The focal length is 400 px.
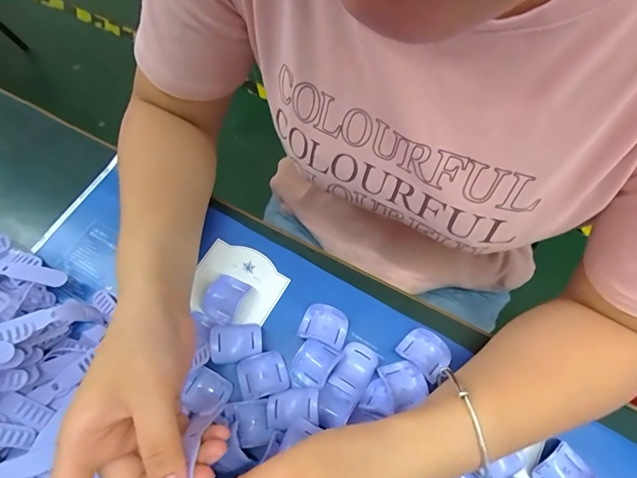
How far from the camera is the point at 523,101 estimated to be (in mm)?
199

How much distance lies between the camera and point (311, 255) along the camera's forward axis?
36.0cm

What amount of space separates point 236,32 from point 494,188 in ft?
0.659

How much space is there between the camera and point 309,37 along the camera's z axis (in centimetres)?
23.0

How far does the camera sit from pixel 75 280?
0.349 meters

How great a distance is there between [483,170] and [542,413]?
0.153 m

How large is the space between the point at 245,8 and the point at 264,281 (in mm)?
206

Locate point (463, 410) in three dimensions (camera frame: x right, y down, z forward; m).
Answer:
(0.086, 0.101, 0.233)

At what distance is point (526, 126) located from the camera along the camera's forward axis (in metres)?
0.205

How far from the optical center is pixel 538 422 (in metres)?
0.241

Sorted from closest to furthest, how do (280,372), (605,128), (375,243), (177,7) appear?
(605,128) → (177,7) → (280,372) → (375,243)

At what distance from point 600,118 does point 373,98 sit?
0.115m

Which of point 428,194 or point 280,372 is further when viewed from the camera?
point 280,372

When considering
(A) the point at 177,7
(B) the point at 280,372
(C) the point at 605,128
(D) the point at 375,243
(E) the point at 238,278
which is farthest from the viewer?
(D) the point at 375,243

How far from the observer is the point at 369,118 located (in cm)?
24.5

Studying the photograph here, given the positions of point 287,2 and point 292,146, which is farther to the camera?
point 292,146

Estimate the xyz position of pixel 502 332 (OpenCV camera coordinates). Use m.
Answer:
(0.140, 0.071, 0.300)

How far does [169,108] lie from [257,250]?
14.6 cm

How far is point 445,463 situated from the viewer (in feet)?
0.737

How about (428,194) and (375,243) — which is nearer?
(428,194)

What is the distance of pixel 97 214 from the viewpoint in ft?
1.243

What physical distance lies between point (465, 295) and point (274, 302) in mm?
237

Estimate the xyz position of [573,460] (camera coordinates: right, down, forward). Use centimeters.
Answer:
(18.5, 16.0, 28.5)
